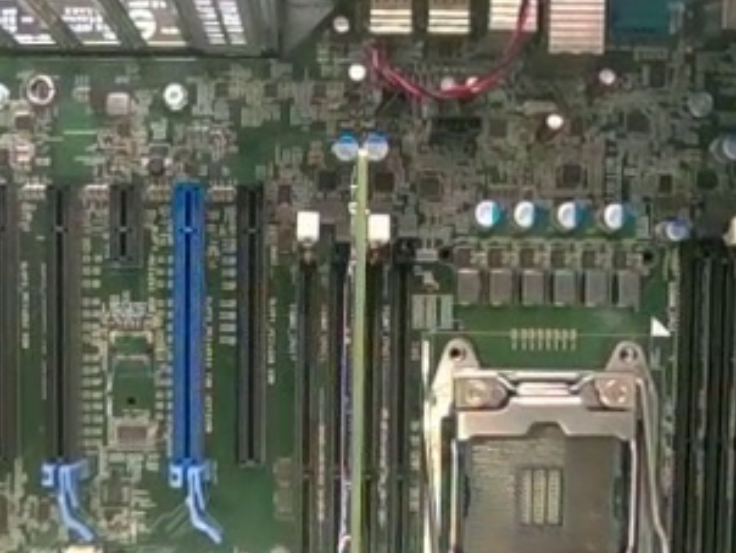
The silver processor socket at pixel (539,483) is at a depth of 31cm.
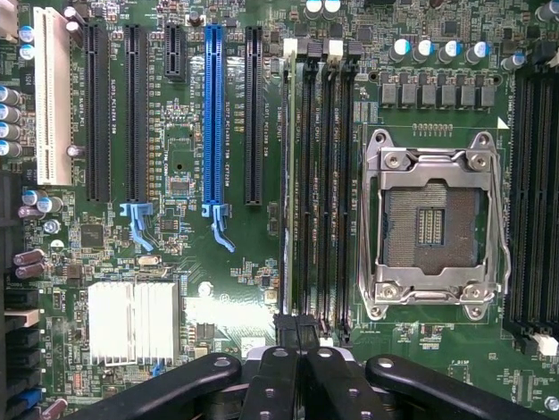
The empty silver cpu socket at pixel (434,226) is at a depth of 19cm.
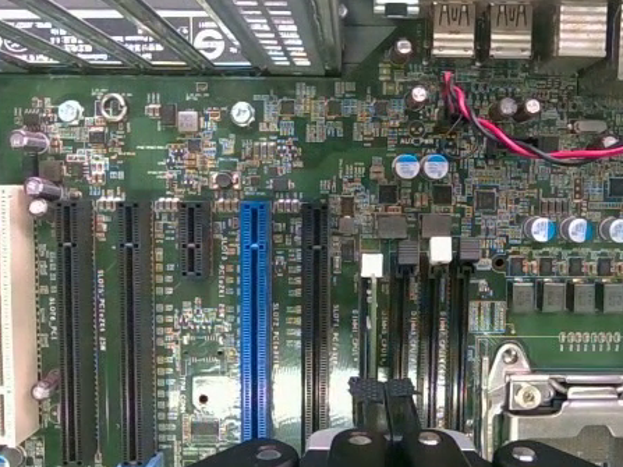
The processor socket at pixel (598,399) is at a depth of 18cm.
